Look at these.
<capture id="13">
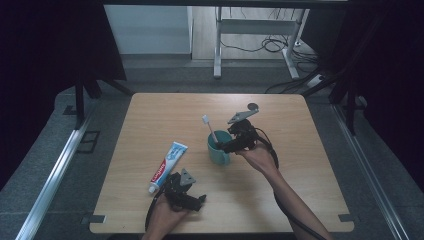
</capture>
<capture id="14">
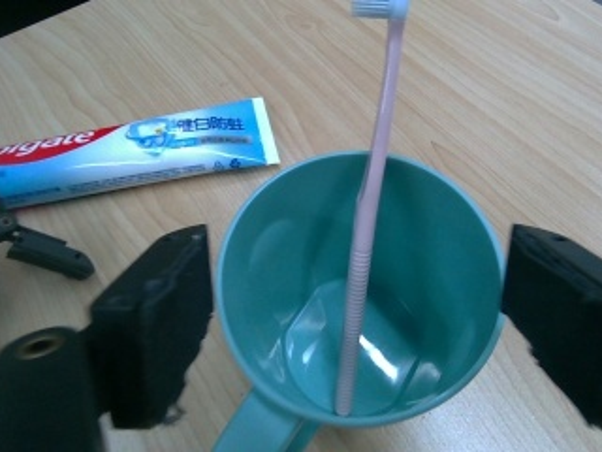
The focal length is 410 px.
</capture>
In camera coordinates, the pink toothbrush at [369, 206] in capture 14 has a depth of 5.7 in.
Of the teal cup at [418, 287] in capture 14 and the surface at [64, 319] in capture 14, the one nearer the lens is the teal cup at [418, 287] in capture 14.
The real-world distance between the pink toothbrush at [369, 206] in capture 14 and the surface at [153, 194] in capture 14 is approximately 6.8 in.
